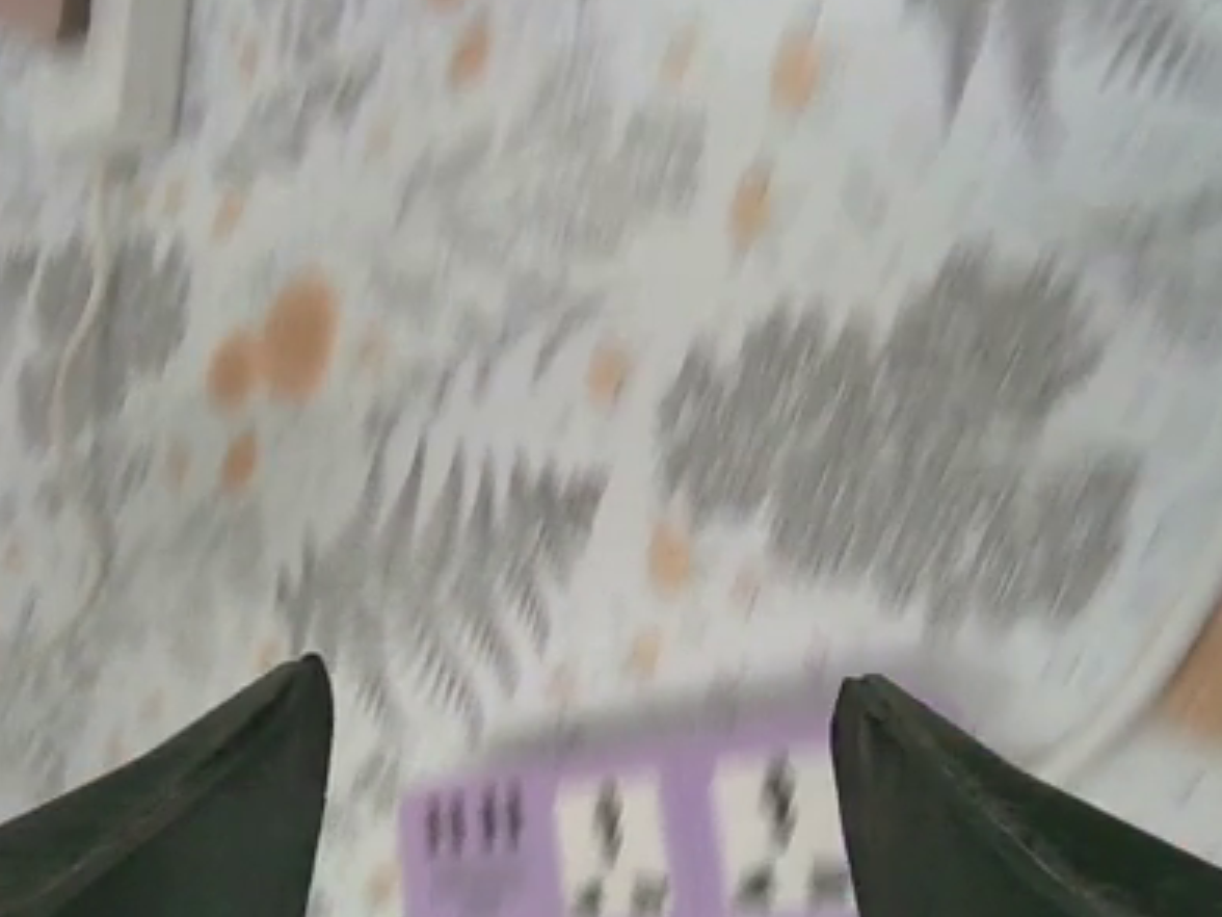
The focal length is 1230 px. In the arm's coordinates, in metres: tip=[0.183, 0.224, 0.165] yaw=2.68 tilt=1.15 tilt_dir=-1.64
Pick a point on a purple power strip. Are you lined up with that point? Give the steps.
Purple power strip: at (696, 843)
Where the gripper would land, going straight down: (1051, 708)
Error right in the image: about -0.073 m
Error up in the image: about -0.031 m
Image right, in the arm's axes = (cos(yaw), sin(yaw)) = (cos(2.68), sin(2.68)) = (-0.895, 0.445)
Image up, in the arm's axes = (-sin(yaw), cos(yaw)) = (-0.445, -0.895)
Move = error right * image right + error up * image up = -0.073 * (-0.895, 0.445) + (-0.031) * (-0.445, -0.895) = (0.079, -0.005) m
Target = tip + move = (0.183, 0.224) + (0.079, -0.005) = (0.262, 0.219) m
Distance to move = sqrt(0.079^2 + (-0.005)^2) = 0.079 m
Lined up (within 0.02 m)? 0.079 >= 0.02, so no
